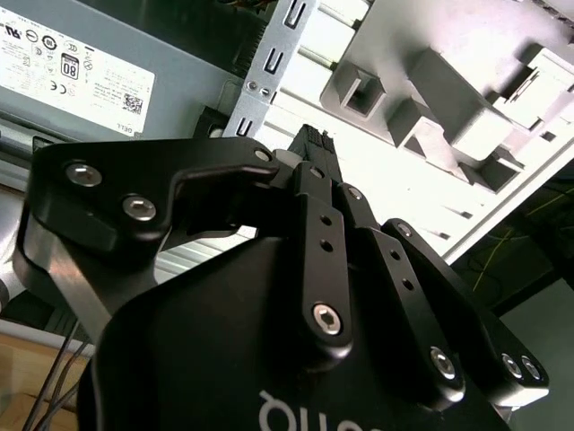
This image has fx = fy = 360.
does the camera sit more than 1100 mm from point <506, 224>
Write 1 for yes and 0 for no.
1
Work out how far point <157, 127> is from the camera's viewpoint.
205 mm
What's the camera-distance offset of point <87, 49> beyond point <49, 163>?
106 mm
Which one's further back, point <534, 18> or point <221, 165>?
point <534, 18>
What's the distance to point <182, 395> from the camera position?
53 mm
